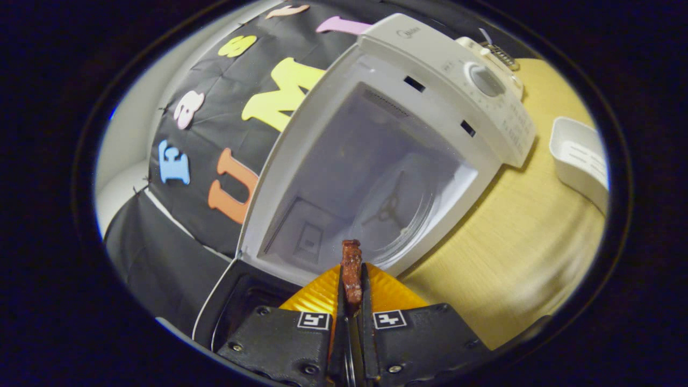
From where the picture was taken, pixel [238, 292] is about 12.4cm away.
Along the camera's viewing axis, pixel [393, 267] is 23.4cm out.
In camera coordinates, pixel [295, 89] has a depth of 52.6cm.
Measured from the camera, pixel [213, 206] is 68.9cm away.
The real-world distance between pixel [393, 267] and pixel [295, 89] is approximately 72.2cm.
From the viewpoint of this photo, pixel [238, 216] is 70.1cm away.
